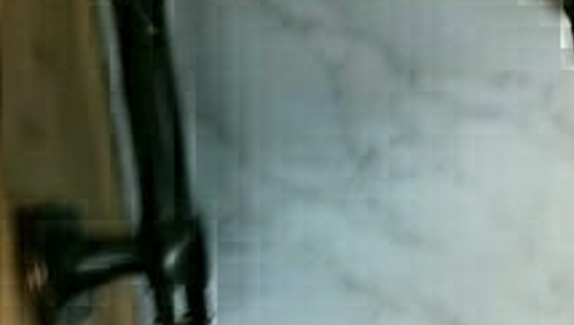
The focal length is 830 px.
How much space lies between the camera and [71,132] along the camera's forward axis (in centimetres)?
35.0

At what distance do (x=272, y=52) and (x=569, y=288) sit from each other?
168mm

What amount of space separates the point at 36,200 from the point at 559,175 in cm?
22.3

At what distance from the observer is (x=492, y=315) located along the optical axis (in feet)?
1.241

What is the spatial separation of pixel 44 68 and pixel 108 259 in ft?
0.283

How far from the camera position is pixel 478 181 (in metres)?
0.379

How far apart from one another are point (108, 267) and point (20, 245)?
0.119ft

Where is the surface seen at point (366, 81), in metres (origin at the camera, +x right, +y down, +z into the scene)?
(0.036, -0.037, 0.386)

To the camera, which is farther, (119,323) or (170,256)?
(119,323)

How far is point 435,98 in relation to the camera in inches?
15.03

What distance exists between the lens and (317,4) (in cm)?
39.0

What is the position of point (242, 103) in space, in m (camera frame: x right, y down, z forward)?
(-0.021, -0.028, 0.394)

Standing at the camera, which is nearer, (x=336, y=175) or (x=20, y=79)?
(x=20, y=79)

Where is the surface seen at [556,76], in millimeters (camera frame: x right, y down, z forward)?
(115, -37, 375)

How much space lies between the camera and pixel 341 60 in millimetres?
388

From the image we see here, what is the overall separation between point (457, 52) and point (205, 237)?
148 millimetres

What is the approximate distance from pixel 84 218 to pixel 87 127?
45 millimetres

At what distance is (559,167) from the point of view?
14.72 inches

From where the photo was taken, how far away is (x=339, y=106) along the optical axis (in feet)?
1.271

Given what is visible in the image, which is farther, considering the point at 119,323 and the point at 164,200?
the point at 119,323

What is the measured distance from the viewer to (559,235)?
374 millimetres
